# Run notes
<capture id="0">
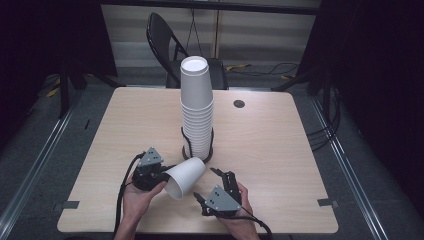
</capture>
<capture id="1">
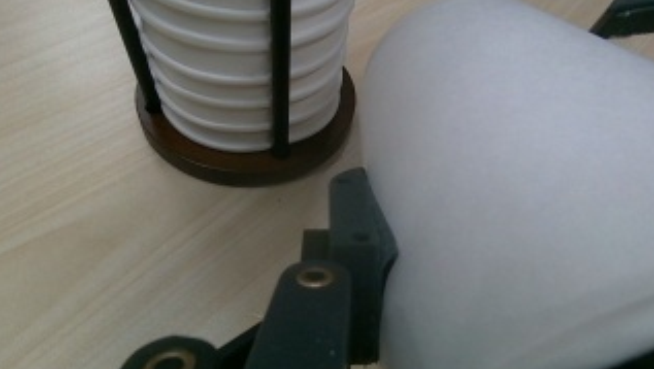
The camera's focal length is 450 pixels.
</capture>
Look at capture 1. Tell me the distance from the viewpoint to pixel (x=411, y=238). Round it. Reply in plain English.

In camera coordinates, pixel (x=411, y=238) has a depth of 3 inches.

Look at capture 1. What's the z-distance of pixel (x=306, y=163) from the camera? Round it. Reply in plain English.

Relative to the camera, pixel (x=306, y=163) sits at a depth of 8 inches.

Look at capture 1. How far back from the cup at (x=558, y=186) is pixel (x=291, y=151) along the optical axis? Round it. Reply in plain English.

Along the viewing axis, pixel (x=291, y=151) lies beyond the cup at (x=558, y=186) by 5 inches.

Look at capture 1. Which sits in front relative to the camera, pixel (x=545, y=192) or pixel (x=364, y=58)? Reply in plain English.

Of pixel (x=545, y=192) and pixel (x=364, y=58), the camera is closer to pixel (x=545, y=192).

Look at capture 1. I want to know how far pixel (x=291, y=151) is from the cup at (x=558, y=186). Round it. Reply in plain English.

Going straight from pixel (x=291, y=151) to the cup at (x=558, y=186) covers 6 inches.

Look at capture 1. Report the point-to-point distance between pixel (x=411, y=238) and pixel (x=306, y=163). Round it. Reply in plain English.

The estimated distance from pixel (x=306, y=163) to pixel (x=411, y=238) is 5 inches.

